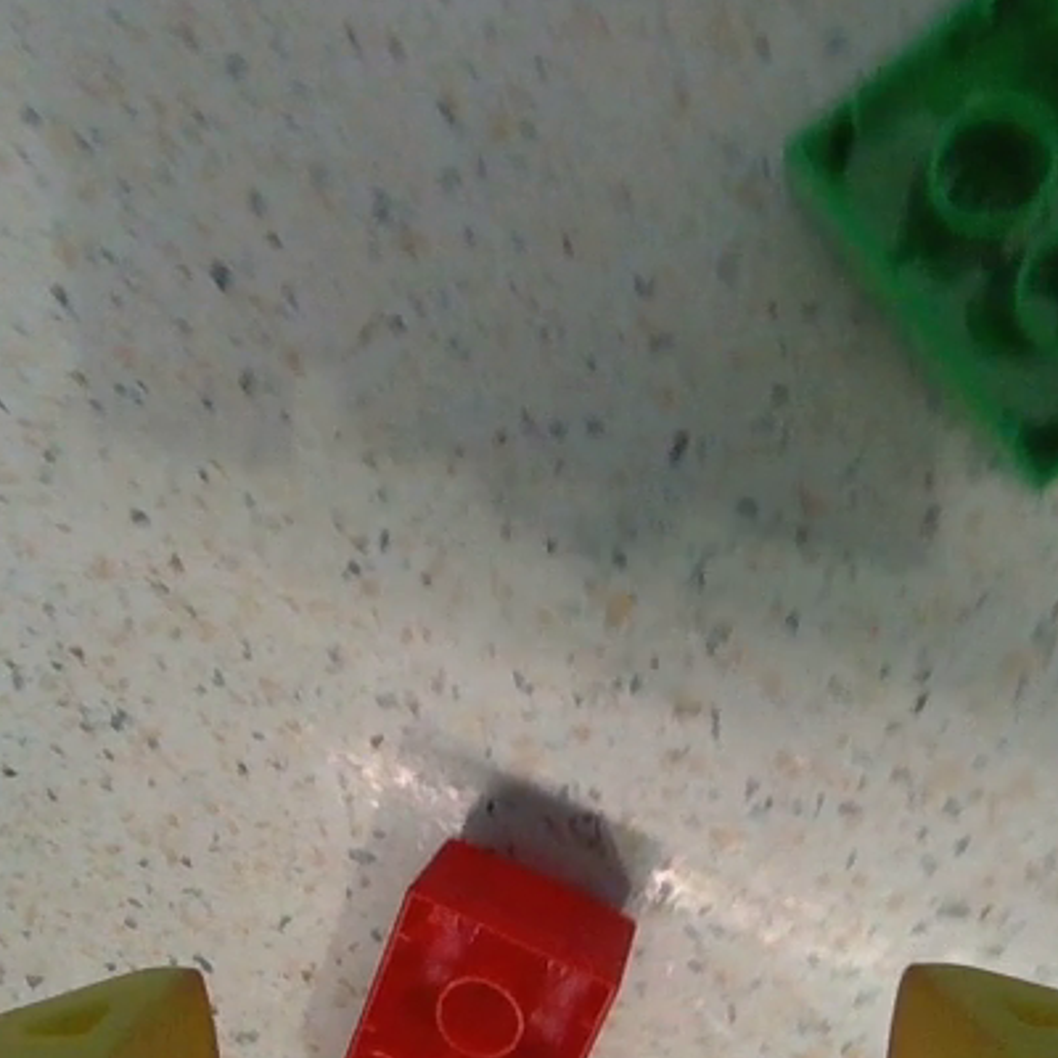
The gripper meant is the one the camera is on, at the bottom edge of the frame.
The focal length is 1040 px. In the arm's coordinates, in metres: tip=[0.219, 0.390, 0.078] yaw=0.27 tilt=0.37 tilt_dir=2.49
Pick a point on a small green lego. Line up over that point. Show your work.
Small green lego: pixel (1011, 183)
Where the gripper would land: (647, 799)
Error right in the image ≈ 0.043 m
Error up in the image ≈ 0.079 m
Image right, in the arm's axes = (cos(yaw), sin(yaw)) = (cos(0.27), sin(0.27)) = (0.964, 0.267)
Image up, in the arm's axes = (-sin(yaw), cos(yaw)) = (-0.267, 0.964)
Move = error right × image right + error up × image up = 0.043 × (0.964, 0.267) + 0.079 × (-0.267, 0.964) = (0.020, 0.088) m
Goal = tip + move = (0.219, 0.390) + (0.020, 0.088) = (0.239, 0.478) m
Distance to move = √(0.020² + 0.088²) = 0.090 m
Lined up to begin with (within 0.02 m)? 0.090 ≥ 0.02, so no
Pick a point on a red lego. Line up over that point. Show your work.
Red lego: pixel (506, 958)
Where the gripper would land: (647, 799)
Error right in the image ≈ -0.016 m
Error up in the image ≈ -0.017 m
Image right, in the arm's axes = (cos(yaw), sin(yaw)) = (cos(0.27), sin(0.27)) = (0.964, 0.267)
Image up, in the arm's axes = (-sin(yaw), cos(yaw)) = (-0.267, 0.964)
Move = error right × image right + error up × image up = -0.016 × (0.964, 0.267) + (-0.017) × (-0.267, 0.964) = (-0.011, -0.021) m
Goal = tip + move = (0.219, 0.390) + (-0.011, -0.021) = (0.208, 0.369) m
Distance to move = √((-0.011)² + (-0.021)²) = 0.024 m
Lined up to begin with (within 0.02 m)? 0.024 ≥ 0.02, so no
